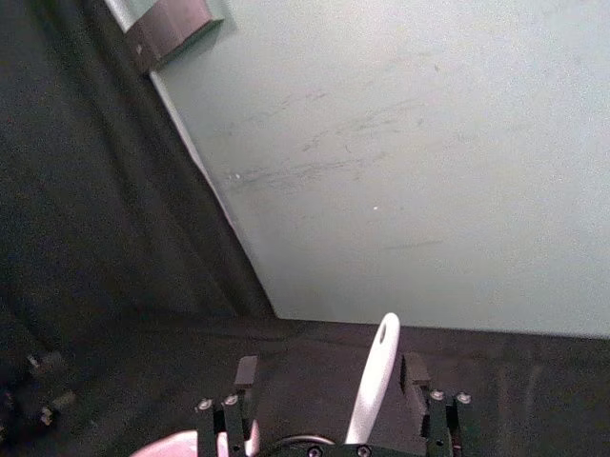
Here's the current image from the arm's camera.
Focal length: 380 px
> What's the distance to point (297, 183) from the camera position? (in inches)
32.4in
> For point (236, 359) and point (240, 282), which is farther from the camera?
point (240, 282)
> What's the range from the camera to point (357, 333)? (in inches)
18.2in
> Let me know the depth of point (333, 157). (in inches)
29.5in
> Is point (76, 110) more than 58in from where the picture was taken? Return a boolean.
false
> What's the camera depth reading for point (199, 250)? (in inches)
38.7in
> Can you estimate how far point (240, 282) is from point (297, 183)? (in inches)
13.6in
